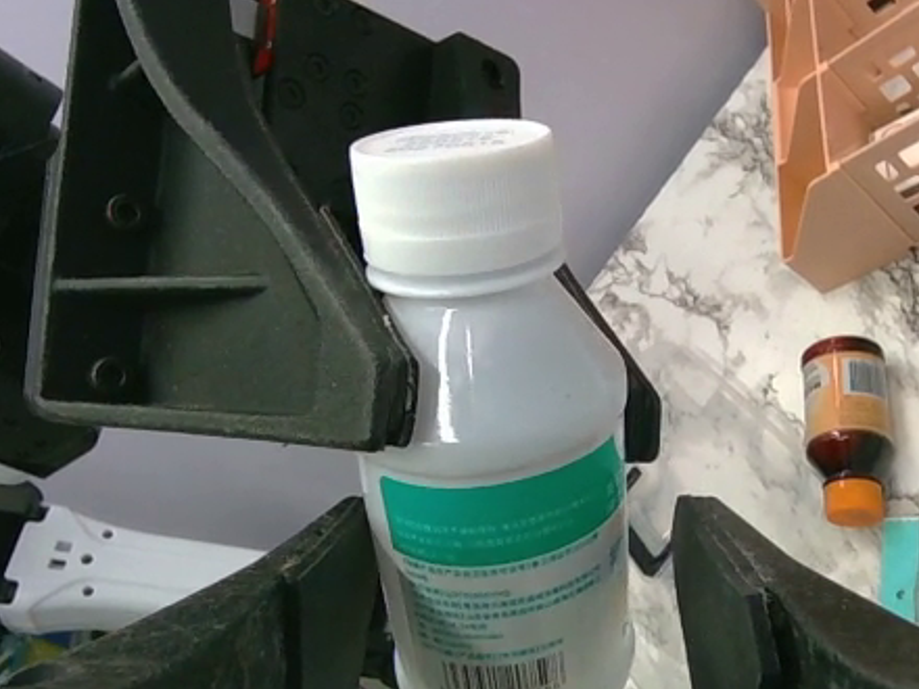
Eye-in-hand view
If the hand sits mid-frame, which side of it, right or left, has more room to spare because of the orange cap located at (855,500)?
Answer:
left
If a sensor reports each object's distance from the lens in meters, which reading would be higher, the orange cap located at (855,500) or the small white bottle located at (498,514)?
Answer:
the orange cap
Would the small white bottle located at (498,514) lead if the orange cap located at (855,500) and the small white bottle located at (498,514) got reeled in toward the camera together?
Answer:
yes
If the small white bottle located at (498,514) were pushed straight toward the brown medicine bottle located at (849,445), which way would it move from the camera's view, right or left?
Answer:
right
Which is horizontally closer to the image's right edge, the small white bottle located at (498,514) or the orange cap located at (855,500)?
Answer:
the orange cap
